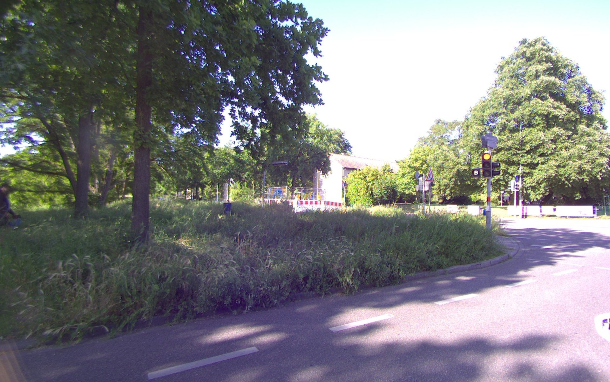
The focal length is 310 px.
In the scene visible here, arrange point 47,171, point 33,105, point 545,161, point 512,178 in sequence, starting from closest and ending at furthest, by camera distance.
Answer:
point 33,105, point 47,171, point 545,161, point 512,178

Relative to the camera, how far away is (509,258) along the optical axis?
833 centimetres

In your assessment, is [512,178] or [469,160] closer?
[512,178]

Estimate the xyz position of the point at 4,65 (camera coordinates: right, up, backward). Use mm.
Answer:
(-3080, 1250, -3182)

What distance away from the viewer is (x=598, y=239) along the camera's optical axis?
38.0 feet

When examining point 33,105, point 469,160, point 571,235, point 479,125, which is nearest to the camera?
point 571,235

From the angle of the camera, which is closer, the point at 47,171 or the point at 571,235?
the point at 571,235

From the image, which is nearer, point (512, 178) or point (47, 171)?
point (47, 171)

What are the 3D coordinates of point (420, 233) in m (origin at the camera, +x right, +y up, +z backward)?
(2.67, -0.90, -7.36)

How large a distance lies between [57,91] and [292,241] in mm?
6311

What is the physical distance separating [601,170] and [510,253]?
22799mm

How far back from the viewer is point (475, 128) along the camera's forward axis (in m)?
29.9

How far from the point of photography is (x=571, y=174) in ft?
80.7

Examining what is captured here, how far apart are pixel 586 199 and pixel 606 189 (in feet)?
18.2

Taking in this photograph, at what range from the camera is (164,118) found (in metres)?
8.08

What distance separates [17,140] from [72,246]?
17194 millimetres

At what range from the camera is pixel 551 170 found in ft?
82.7

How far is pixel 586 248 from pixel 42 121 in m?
26.2

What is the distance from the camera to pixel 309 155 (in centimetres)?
3350

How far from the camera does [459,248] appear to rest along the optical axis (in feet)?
24.3

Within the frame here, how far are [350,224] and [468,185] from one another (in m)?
29.5

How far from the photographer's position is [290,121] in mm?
5979

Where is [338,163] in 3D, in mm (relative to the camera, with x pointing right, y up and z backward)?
(5942, 5405, -58749)
